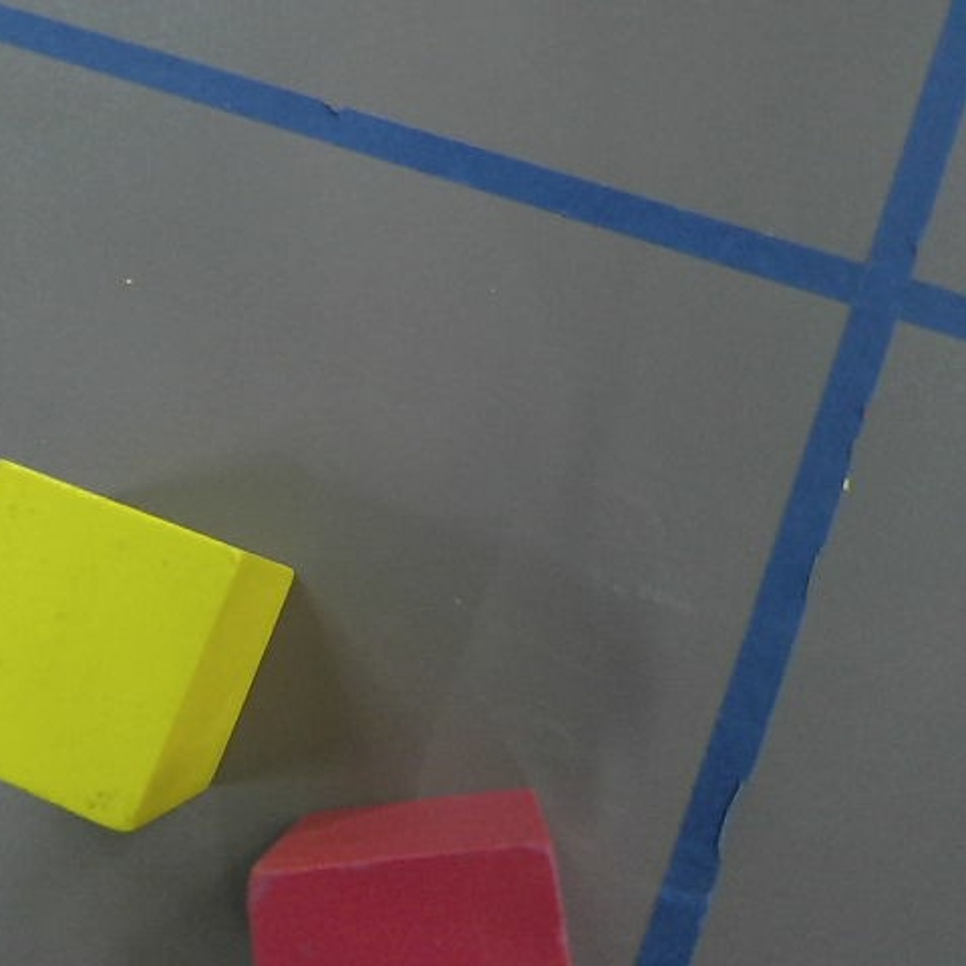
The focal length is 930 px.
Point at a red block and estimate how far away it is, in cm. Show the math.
Location: (435, 880)
Edges: (252, 878), (556, 878)
Size in the image = 556 − 252 = 304 px
Physical size ≈ 4.7 cm
Distance from the camera = focal length × physical size ÷ size in the image = 930 × 4.7 ÷ 304 = 14.4 cm
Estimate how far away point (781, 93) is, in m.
0.21
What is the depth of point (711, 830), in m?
0.19
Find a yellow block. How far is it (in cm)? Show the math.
Location: (91, 642)
Edges: (29, 790), (142, 514)
Size in the image = √((142 − 29)² + (790 − 514)²) = 298 px
Physical size ≈ 4.9 cm
Distance from the camera = focal length × physical size ÷ size in the image = 930 × 4.9 ÷ 298 = 15.3 cm
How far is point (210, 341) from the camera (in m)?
0.22
